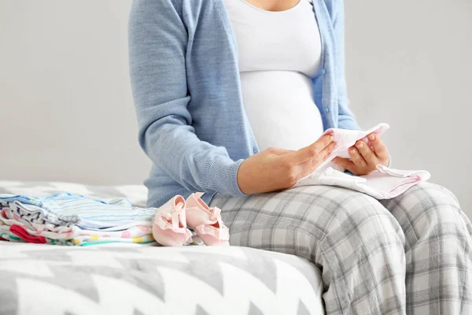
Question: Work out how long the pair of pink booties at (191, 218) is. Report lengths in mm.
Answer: I'd guess 125 millimeters.

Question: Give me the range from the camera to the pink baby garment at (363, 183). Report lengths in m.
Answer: 1.73 meters, roughly.

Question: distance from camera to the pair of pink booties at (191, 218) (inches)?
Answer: Looks like 64 inches.

